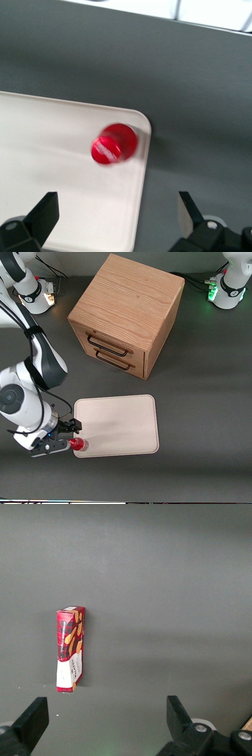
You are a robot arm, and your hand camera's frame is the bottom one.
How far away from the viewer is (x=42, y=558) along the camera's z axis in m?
0.493

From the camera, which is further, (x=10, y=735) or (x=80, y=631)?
(x=80, y=631)

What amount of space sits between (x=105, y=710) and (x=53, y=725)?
0.190 metres

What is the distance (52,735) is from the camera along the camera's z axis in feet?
2.105

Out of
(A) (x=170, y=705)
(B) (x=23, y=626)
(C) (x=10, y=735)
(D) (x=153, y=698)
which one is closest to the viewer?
(C) (x=10, y=735)

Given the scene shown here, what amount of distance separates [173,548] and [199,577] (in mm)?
97

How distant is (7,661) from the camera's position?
21.90 inches

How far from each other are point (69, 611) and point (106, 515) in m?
0.239

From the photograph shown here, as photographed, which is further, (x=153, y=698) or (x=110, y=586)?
(x=153, y=698)

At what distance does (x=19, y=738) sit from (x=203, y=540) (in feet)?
1.745

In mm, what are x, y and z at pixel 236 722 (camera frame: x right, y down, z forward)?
(352, 294, 651)

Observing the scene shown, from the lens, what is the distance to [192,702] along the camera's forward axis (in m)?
0.614

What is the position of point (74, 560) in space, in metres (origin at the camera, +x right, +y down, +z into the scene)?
(-0.126, -0.170, 0.497)

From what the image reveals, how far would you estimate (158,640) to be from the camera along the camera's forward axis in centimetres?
55.5

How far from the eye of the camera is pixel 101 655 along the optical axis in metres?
0.562

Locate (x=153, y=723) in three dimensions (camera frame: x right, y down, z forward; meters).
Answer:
(0.084, 0.289, 0.628)

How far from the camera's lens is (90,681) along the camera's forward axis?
0.582 m

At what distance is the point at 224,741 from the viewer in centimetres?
9.7

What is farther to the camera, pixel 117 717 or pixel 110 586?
pixel 117 717

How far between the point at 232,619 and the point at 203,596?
10.3cm

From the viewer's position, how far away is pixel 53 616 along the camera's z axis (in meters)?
0.538

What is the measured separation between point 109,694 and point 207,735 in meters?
0.530

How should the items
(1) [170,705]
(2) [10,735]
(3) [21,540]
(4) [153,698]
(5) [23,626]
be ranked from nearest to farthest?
1. (2) [10,735]
2. (1) [170,705]
3. (3) [21,540]
4. (5) [23,626]
5. (4) [153,698]
